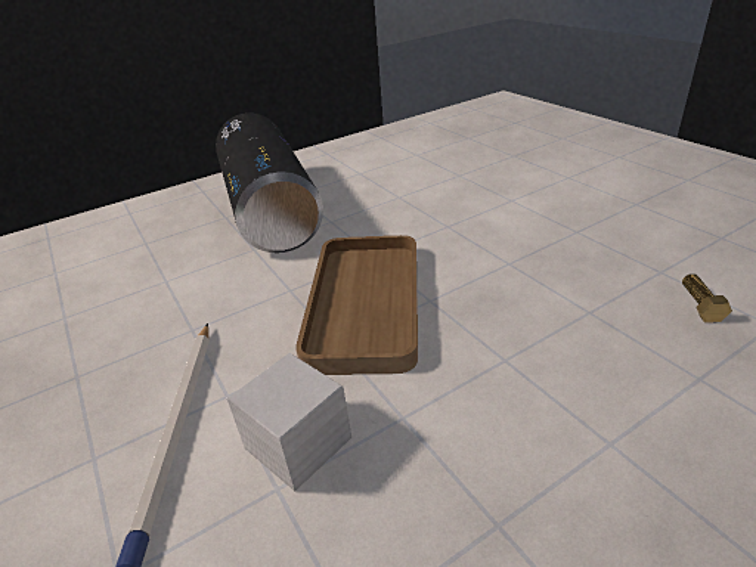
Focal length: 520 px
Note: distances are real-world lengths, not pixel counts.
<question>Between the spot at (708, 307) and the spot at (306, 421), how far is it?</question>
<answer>19.0cm</answer>
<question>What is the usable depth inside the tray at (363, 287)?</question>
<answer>0.8cm</answer>
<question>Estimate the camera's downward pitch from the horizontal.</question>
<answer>35 deg</answer>
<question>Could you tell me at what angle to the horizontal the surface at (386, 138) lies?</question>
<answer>0 deg</answer>
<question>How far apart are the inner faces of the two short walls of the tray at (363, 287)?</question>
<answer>10.0cm</answer>
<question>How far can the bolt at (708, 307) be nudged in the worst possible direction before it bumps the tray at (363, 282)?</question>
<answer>13.1cm</answer>
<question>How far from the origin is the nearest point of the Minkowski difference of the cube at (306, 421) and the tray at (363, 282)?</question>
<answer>1.7cm</answer>
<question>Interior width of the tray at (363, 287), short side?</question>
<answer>5.1cm</answer>
